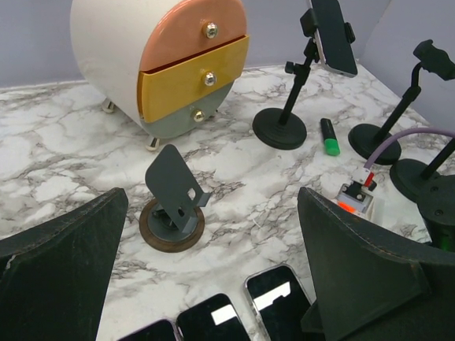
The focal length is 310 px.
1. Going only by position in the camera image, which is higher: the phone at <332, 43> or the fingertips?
The phone at <332, 43>.
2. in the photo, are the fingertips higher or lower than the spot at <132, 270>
Higher.
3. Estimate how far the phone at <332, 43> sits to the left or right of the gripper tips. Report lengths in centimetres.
16.2cm to the right.
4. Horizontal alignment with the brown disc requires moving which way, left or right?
Left.
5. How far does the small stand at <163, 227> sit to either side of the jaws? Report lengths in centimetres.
8.1cm to the left.
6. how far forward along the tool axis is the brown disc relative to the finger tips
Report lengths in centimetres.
Approx. 9.5cm.
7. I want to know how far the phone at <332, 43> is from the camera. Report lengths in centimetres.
Approx. 44.5cm.
